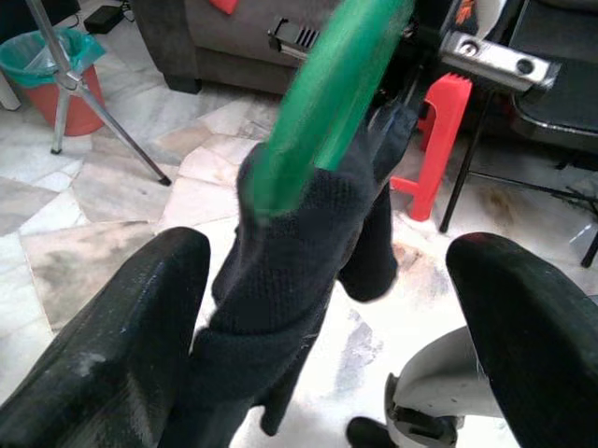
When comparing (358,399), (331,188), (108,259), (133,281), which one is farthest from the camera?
(108,259)

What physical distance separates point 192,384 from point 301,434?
785 mm

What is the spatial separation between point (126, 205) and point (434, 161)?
872mm

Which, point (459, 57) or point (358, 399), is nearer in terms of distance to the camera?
point (459, 57)

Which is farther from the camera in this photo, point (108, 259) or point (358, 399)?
point (108, 259)

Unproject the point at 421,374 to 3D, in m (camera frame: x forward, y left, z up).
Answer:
(0.411, -0.131, -0.166)

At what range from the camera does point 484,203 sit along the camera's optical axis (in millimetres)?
1200

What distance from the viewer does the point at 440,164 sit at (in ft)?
3.19

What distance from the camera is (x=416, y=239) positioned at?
109.5cm

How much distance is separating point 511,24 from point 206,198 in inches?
36.13

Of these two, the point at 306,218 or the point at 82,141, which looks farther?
the point at 82,141

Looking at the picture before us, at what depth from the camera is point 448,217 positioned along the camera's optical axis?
1.09 m

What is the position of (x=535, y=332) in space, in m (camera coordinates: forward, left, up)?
(0.066, -0.041, -0.019)

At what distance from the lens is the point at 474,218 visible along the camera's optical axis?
45.54 inches

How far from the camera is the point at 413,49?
0.14 metres

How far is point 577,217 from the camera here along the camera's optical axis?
1.18 metres

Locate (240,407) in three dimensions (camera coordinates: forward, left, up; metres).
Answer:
(0.102, 0.017, -0.050)

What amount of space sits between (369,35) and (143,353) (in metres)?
0.07

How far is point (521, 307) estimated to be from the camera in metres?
0.07

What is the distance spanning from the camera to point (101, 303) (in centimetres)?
6.3

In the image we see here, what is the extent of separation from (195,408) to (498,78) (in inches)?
6.03

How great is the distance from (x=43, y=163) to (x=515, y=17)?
4.456 feet

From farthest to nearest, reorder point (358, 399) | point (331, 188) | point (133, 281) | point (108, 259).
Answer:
point (108, 259), point (358, 399), point (331, 188), point (133, 281)
